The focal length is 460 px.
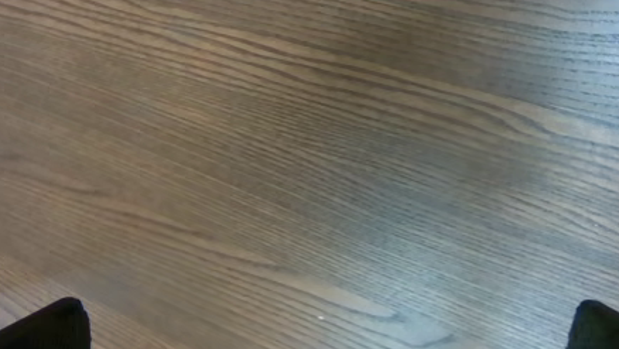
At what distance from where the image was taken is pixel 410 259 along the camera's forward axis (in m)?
0.307

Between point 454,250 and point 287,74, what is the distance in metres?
0.158

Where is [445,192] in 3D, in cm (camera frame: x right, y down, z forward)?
(8.5, 1.1, 28.4)

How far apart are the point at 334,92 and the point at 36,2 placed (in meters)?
0.264

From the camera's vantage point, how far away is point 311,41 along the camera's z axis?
0.290m

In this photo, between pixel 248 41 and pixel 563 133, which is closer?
pixel 563 133

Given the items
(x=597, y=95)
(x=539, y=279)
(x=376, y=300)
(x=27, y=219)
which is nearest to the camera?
(x=597, y=95)

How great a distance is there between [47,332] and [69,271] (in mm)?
418

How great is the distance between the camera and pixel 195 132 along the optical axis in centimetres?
34.5

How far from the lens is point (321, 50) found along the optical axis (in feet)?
0.950

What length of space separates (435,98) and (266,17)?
0.397ft

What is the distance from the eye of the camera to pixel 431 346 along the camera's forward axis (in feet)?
1.051

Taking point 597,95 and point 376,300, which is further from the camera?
point 376,300

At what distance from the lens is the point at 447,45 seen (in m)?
0.260

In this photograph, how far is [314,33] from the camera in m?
0.288

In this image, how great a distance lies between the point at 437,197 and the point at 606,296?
0.370 ft

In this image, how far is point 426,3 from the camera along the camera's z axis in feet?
0.846

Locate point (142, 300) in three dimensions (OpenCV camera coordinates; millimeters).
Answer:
(-151, 114, 422)

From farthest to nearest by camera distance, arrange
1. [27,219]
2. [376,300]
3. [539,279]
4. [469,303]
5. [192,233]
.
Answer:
[27,219], [192,233], [376,300], [469,303], [539,279]

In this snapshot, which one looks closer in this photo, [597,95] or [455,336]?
[597,95]

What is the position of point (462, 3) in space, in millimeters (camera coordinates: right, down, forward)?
(86, -95, 250)

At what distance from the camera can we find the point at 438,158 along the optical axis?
0.920 ft

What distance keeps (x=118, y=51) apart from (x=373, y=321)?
27.9cm
